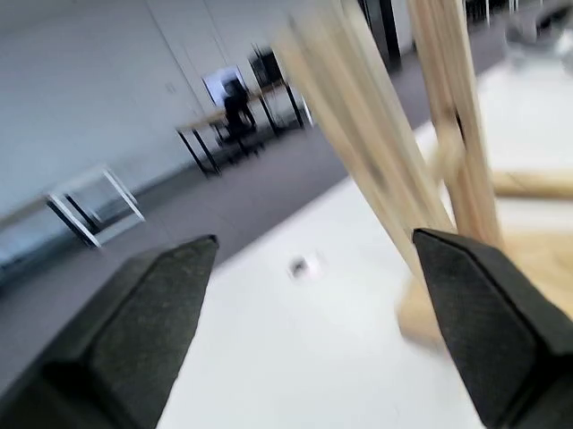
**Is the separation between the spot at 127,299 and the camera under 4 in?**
yes

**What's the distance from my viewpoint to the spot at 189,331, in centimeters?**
7.9 cm

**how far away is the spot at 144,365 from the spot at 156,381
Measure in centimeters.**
0.6 cm

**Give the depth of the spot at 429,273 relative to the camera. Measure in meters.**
0.089 m

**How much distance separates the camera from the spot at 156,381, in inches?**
2.5 in

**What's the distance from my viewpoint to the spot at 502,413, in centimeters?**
5.8 cm

